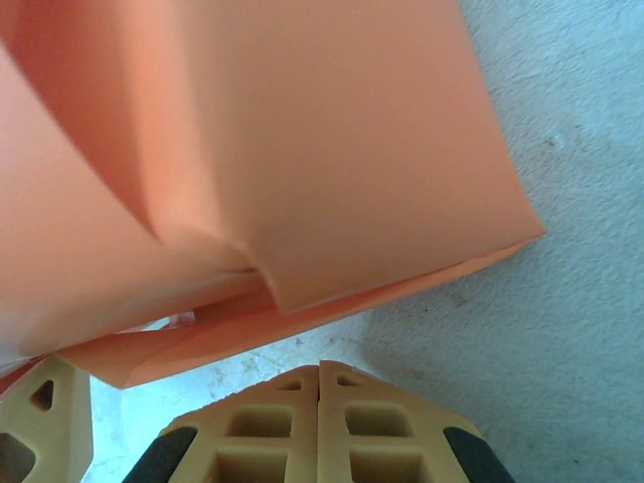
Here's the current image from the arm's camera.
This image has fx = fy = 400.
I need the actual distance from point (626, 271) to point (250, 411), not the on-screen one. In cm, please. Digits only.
7
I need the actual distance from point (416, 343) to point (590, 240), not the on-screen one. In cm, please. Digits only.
4
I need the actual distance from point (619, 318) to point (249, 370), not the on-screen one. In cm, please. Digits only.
11
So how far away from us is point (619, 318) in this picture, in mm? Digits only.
67
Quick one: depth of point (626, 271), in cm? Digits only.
7
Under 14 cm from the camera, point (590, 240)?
yep
